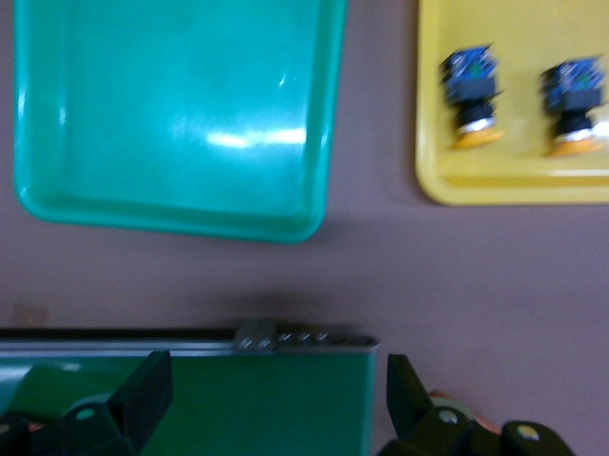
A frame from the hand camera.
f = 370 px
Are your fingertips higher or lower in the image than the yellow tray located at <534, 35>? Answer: lower
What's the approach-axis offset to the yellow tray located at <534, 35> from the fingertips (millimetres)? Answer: ~192 mm
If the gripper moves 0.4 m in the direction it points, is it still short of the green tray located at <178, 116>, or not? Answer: no
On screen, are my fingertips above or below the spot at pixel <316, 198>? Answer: below
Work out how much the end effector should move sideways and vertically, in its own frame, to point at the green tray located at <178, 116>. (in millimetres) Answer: 100 mm left, 140 mm up
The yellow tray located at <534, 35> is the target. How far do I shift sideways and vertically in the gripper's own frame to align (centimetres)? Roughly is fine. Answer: 22 cm right, 22 cm up
